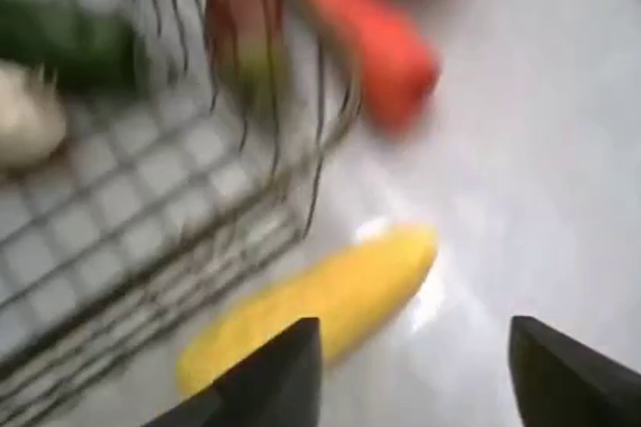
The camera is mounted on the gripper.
(1) The corn at (x=313, y=302): left or right of the hand?
Solution: left
(2) How far is the corn at (x=313, y=302) in front of your fingers, counting only the direction they point? I need it in centimetres. Round it.
Solution: 9
